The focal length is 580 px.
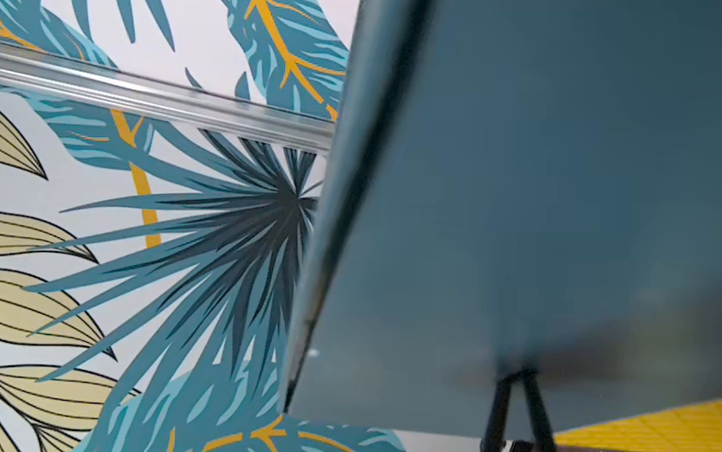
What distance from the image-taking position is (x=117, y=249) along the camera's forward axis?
0.734 metres

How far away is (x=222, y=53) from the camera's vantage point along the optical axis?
0.703 metres

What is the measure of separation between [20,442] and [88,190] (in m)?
0.249

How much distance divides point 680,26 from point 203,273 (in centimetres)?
73.5

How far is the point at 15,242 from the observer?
2.371 ft

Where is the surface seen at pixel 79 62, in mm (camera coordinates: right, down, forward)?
(-327, -188, 767)

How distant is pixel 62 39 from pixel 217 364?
39.1cm

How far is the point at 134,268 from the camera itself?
0.730 metres

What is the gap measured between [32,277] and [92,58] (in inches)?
9.53

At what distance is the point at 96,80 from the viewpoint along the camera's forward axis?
2.526 feet

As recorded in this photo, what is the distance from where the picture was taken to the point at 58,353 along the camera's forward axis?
2.269ft

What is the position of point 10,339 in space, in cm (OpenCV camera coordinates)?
(-34.2, 10.2, 69.0)

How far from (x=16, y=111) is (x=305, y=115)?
0.326 m

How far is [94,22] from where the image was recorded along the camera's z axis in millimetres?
701

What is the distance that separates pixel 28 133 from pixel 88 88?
7.9cm

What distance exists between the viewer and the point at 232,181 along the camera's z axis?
0.783 meters

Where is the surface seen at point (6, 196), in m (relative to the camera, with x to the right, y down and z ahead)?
(-0.379, -0.036, 0.737)

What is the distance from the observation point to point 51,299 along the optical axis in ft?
2.327
